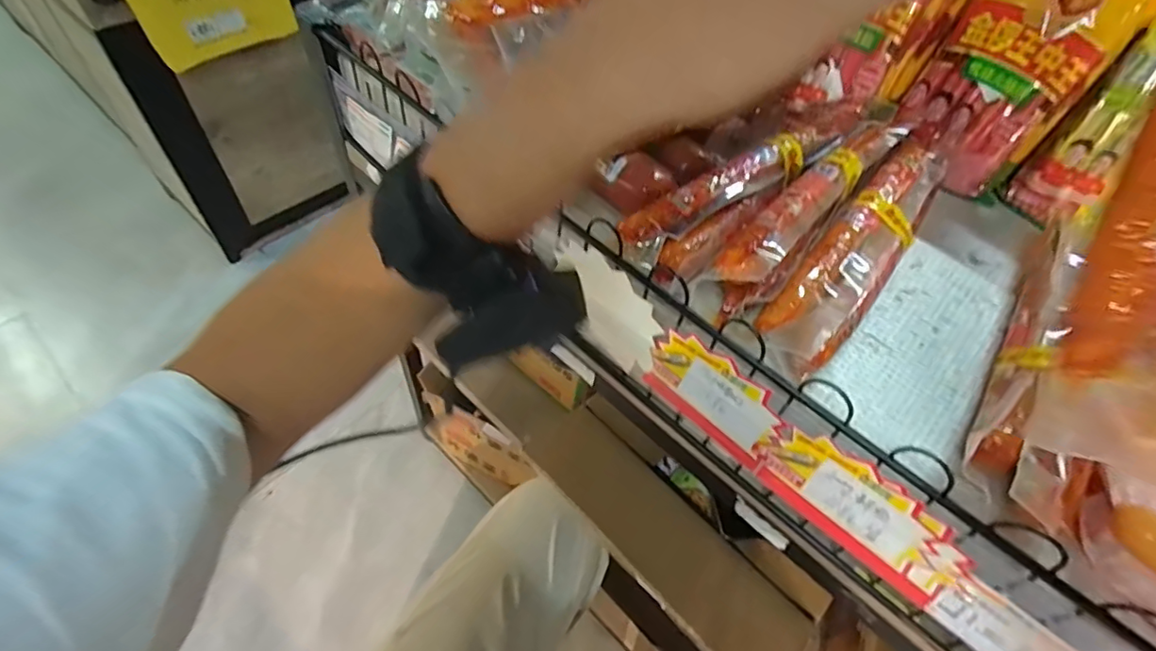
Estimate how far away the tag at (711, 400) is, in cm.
38.5
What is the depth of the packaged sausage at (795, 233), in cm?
43.1
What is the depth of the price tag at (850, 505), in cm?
34.1
